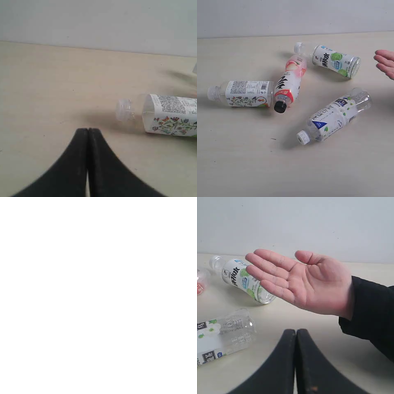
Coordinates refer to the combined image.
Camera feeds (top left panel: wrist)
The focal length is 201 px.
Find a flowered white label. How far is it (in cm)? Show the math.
Pixel: (179, 116)
Edges: (179, 135), (183, 97)
Size in pixels = √((183 − 179)² + (135 − 97)²) = 38 px
Real size ≈ 6.9 cm
Depth = focal length × real size / size in pixels = 201 × 6.9 / 38 = 36.5 cm
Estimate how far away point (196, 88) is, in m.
0.531
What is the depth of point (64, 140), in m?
0.339
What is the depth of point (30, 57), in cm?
57.3
